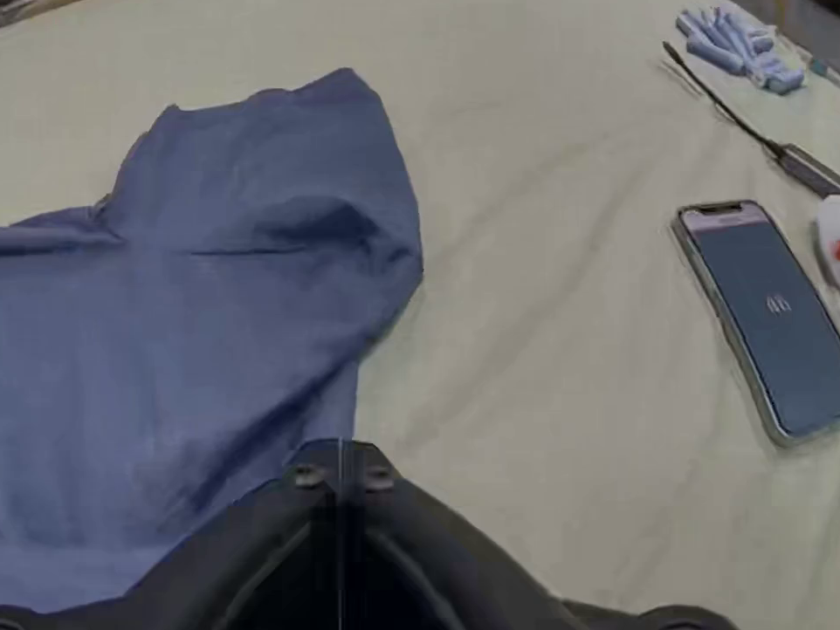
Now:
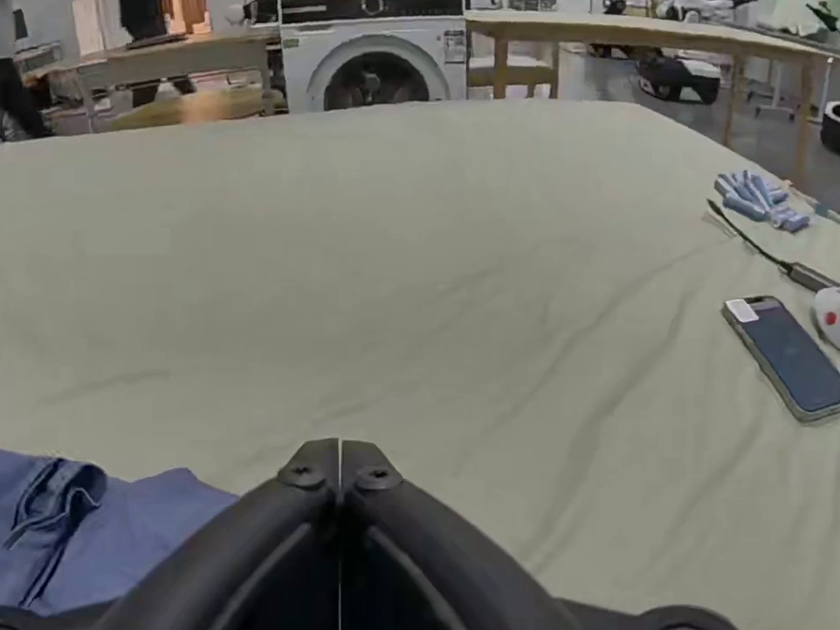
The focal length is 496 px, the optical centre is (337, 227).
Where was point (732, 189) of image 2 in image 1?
[698, 30]
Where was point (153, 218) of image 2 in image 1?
out of view
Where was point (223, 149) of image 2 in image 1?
[80, 31]
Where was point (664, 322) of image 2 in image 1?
[575, 242]
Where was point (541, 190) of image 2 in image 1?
[433, 33]
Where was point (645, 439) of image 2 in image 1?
[494, 482]
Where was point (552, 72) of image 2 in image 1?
out of view
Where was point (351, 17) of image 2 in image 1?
out of view
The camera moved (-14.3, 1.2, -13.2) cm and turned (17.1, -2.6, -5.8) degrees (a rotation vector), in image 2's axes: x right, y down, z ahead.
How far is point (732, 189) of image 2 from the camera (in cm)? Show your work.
Same point in image 1: (698, 30)
Lens distortion: too large to triangulate
Estimated depth ≈ 56.8 cm
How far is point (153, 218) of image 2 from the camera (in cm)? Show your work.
Same point in image 1: out of view, so can't triangulate
Estimated depth ≈ 62.7 cm
